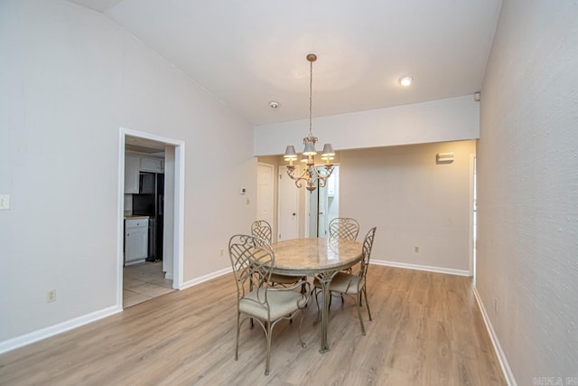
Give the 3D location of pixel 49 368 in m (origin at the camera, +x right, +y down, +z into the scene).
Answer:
(-1.86, 1.36, 2.08)

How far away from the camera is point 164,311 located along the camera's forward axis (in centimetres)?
312

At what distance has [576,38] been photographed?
1.09 metres

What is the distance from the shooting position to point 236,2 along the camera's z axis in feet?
8.68

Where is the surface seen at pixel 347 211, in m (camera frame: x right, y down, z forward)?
(1.22, 0.40, 5.58)

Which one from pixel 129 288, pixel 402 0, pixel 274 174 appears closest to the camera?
pixel 402 0

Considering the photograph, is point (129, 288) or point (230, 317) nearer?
point (230, 317)

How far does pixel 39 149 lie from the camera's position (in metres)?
2.49

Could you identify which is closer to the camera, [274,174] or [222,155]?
[222,155]

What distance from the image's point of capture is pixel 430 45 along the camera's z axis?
9.44 feet

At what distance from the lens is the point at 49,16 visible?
253 cm

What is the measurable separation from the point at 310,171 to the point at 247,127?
2.35 meters

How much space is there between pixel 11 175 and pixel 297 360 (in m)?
2.92

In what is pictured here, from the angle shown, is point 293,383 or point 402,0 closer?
point 293,383

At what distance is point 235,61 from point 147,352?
11.0ft

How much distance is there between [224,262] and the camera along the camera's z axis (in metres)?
4.63

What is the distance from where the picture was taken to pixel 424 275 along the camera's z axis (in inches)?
180

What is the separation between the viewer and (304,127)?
4.84 meters

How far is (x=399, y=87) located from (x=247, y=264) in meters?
3.05

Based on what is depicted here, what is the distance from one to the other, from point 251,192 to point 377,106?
2761 mm

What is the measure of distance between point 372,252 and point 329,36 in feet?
13.0

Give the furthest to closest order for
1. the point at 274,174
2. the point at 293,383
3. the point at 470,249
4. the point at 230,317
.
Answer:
the point at 274,174 → the point at 470,249 → the point at 230,317 → the point at 293,383

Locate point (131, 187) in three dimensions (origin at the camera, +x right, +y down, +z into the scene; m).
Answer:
(-3.18, -0.11, 5.39)
